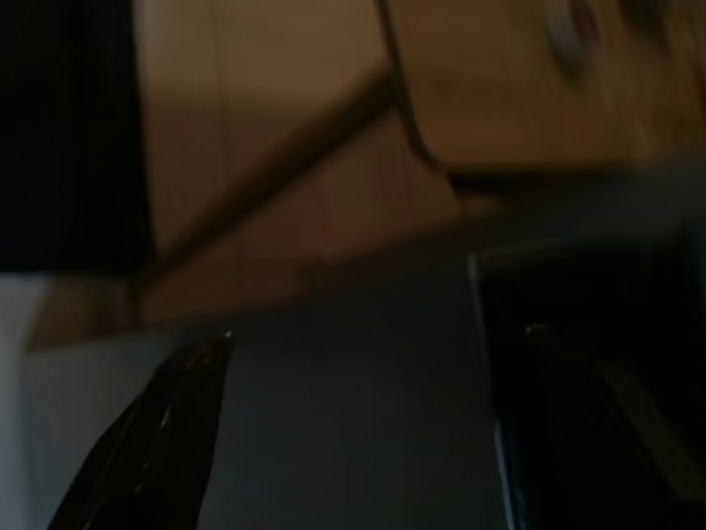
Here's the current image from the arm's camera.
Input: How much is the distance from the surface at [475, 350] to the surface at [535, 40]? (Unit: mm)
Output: Around 466 millimeters.
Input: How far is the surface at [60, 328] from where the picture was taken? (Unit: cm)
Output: The depth is 81.0 centimeters.
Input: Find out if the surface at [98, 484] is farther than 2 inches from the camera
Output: Yes.
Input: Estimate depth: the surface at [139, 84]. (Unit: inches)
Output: Somewhere near 38.3 inches.
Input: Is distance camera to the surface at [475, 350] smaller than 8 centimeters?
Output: No.
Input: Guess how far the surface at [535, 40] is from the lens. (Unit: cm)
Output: That's 49.3 centimeters.
